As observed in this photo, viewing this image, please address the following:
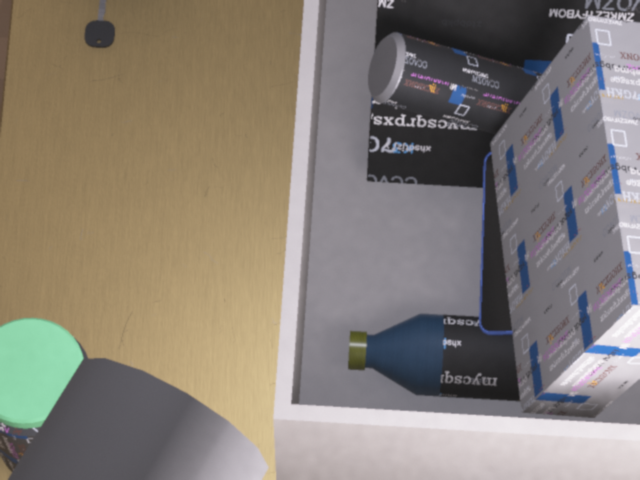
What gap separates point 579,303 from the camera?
3.947 feet

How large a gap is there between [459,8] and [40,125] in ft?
1.246

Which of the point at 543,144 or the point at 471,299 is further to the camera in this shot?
the point at 471,299

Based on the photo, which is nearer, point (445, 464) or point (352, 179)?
point (445, 464)

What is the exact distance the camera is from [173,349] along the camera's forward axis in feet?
4.783

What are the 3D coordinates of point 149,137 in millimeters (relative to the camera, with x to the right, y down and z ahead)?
(-142, -85, 1535)

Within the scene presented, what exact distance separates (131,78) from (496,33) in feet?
1.100

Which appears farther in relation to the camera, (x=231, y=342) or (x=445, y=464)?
(x=231, y=342)

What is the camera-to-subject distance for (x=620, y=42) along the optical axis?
123.1cm

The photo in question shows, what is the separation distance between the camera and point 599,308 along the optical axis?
1175 mm

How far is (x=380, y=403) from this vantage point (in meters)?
1.438

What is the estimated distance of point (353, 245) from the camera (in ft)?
4.897

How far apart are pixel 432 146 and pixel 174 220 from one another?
0.219 meters

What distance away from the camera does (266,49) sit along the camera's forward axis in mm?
1570

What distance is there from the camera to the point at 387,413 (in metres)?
1.206

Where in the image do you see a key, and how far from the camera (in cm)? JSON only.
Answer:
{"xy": [100, 30], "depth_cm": 157.3}

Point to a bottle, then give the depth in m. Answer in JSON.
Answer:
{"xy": [440, 357], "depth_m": 1.389}

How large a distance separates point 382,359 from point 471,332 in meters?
0.071

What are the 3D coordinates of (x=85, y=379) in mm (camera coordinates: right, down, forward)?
(-102, 61, 803)
